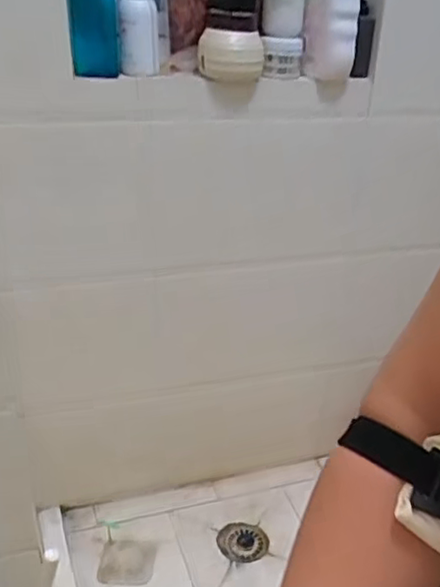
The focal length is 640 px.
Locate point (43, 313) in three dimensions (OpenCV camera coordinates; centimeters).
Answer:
(-34.3, 4.3, 127.9)

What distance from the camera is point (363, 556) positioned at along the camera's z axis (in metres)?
0.31

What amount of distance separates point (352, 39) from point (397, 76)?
170mm

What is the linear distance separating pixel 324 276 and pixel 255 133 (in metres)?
0.38

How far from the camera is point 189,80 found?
3.987 ft

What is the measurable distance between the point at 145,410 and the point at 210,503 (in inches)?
12.10

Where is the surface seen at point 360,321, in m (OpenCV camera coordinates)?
(0.355, 0.071, 1.588)

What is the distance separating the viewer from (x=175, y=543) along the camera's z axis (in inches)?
57.22

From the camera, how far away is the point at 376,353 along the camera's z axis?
166.3 cm

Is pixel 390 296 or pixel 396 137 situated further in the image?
pixel 390 296

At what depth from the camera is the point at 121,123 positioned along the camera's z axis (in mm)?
1204

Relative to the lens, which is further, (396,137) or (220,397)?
(220,397)

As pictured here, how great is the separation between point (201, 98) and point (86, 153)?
0.768 feet

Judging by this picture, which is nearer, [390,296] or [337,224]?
[337,224]

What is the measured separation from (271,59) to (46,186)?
0.48 m

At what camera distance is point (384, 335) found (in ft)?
5.40

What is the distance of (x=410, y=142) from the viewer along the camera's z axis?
56.22 inches

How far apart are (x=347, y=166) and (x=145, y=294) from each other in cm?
51.1

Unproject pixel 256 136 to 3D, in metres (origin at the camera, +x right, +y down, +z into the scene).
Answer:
(0.075, -0.305, 1.297)

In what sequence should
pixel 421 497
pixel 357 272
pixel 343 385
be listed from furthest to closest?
pixel 343 385, pixel 357 272, pixel 421 497

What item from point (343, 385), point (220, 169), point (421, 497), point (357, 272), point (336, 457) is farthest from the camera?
point (343, 385)

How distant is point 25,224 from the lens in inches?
51.95

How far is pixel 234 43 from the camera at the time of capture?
1.18 meters
